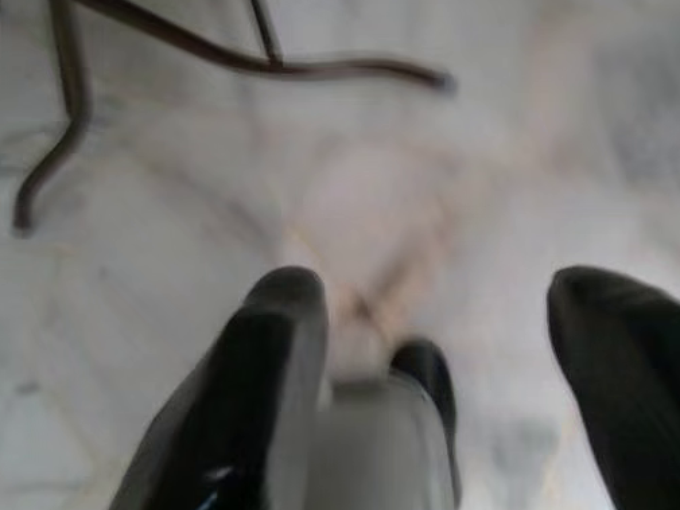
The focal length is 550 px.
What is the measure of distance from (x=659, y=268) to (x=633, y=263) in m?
0.027

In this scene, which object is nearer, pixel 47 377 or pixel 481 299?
pixel 481 299

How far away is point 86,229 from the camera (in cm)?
82.6

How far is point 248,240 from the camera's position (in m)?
0.724

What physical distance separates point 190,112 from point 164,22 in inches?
11.91

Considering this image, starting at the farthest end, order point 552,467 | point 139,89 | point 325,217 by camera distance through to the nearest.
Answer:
point 139,89, point 325,217, point 552,467

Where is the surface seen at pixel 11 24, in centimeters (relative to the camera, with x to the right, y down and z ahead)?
(-52.0, -36.5, 89.3)

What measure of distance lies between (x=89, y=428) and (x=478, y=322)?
0.516 meters

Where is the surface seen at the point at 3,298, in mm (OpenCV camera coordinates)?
(-496, 64, 832)

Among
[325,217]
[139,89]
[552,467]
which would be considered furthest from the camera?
[139,89]

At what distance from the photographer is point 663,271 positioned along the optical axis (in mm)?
594

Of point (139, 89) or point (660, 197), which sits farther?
point (139, 89)

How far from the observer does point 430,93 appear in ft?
2.354

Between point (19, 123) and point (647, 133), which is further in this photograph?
point (19, 123)

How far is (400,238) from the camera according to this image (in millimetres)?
669

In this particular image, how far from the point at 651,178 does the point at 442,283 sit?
27.3 centimetres

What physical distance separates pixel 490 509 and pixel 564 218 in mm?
337

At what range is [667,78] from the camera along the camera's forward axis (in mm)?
651

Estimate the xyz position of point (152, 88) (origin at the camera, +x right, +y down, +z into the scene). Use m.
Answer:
(-0.282, -0.253, 0.842)

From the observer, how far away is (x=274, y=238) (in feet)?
2.335

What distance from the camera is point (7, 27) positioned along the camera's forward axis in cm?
89.3

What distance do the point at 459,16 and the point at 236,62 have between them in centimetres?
36.2

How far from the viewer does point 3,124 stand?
878 mm
